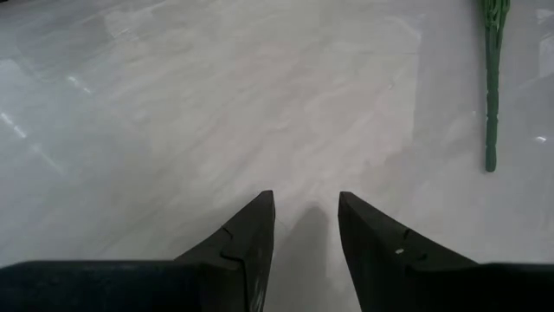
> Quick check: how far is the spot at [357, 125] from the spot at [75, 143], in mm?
135 mm
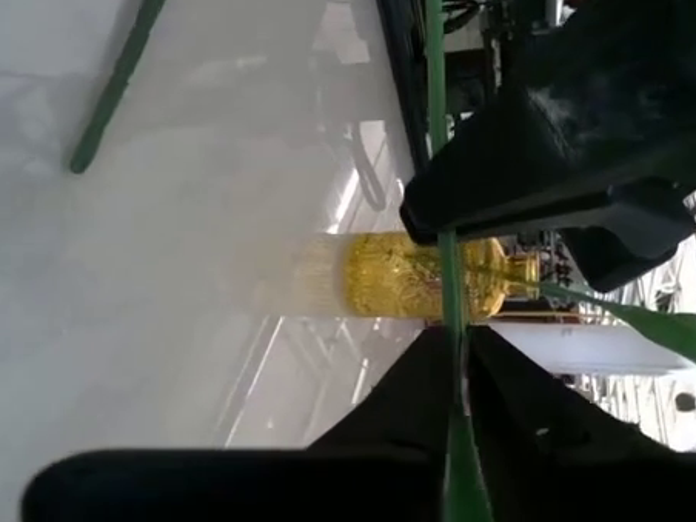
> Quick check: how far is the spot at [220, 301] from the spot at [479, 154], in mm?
146 mm
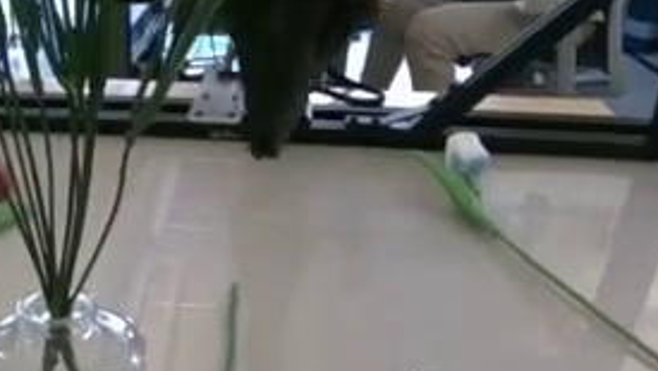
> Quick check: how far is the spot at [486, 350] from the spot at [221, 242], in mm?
204 mm
